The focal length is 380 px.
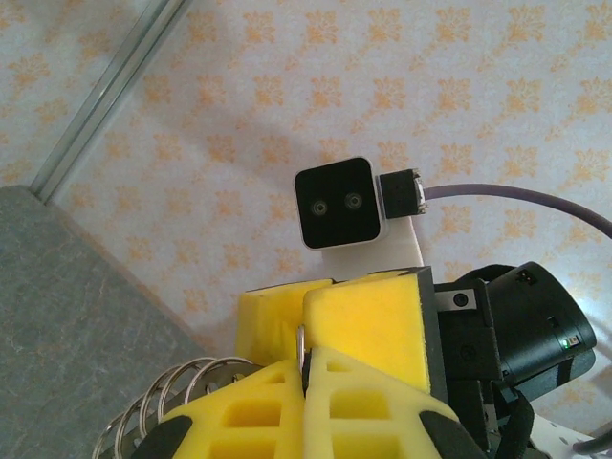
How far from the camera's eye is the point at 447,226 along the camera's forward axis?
598 millimetres

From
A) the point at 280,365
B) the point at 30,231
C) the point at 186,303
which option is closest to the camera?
the point at 280,365

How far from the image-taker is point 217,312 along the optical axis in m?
0.701

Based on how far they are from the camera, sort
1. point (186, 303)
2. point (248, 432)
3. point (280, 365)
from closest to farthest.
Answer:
1. point (248, 432)
2. point (280, 365)
3. point (186, 303)

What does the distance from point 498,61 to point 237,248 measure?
0.496 metres

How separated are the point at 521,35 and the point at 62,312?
0.749 metres

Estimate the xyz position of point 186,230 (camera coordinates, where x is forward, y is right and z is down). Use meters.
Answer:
(0.673, -0.205, 0.001)

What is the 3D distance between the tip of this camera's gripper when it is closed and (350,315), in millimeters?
18

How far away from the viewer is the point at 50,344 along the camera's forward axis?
18.81 inches

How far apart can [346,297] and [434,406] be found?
0.126 ft

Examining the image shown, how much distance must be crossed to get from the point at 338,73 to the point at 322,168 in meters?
0.440

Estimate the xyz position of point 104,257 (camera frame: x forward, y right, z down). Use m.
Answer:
(0.691, -0.363, 0.050)

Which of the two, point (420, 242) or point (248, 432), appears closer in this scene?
point (248, 432)

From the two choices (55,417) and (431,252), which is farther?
(431,252)

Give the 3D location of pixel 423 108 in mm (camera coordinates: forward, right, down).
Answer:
(562, 183, -183)

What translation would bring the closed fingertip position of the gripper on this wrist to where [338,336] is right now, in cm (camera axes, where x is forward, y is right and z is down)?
(0.1, 0.8, -0.8)

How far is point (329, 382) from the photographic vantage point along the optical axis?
0.242 feet

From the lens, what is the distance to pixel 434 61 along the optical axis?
545mm

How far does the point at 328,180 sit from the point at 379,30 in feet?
1.514

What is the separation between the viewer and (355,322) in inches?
3.81

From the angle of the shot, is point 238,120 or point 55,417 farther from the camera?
point 238,120

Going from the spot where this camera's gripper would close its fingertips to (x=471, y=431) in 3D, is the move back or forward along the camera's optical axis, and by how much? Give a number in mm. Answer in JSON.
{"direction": "forward", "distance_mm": 41}

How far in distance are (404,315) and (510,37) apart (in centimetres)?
57.6

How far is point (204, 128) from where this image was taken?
2.046ft

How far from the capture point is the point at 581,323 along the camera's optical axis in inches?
7.76

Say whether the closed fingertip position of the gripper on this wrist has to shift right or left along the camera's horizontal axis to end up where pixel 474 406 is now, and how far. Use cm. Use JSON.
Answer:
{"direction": "right", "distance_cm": 6.3}

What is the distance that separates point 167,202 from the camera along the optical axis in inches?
26.19
